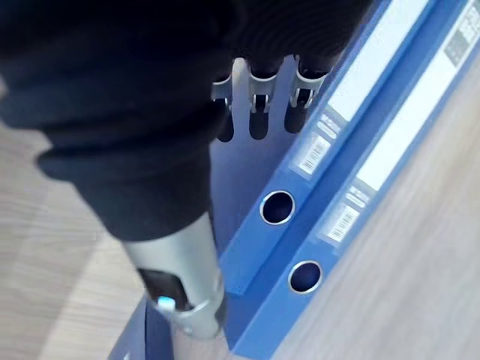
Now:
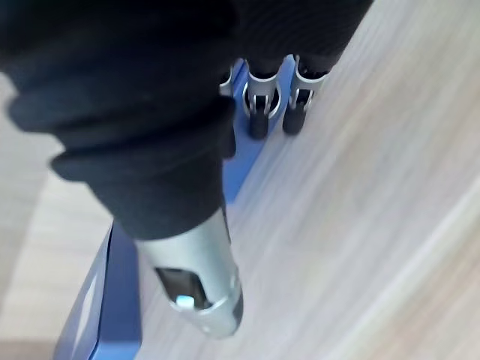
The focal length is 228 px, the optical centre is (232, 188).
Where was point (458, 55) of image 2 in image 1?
out of view
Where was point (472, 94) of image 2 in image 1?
out of view
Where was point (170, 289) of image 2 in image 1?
on the gripper
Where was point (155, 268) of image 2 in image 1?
on the gripper
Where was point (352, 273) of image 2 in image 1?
out of view
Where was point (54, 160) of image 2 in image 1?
on the gripper
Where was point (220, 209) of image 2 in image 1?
on the gripper
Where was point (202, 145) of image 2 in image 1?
on the gripper
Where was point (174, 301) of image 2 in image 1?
on the gripper
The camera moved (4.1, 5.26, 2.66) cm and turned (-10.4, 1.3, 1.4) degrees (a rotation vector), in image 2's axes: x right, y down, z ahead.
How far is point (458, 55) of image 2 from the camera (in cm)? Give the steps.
Match in image 1: out of view, so can't triangulate
Depth ≈ 8.4 cm
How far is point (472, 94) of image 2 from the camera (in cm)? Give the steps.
Match in image 1: out of view, so can't triangulate
Depth ≈ 7.9 cm
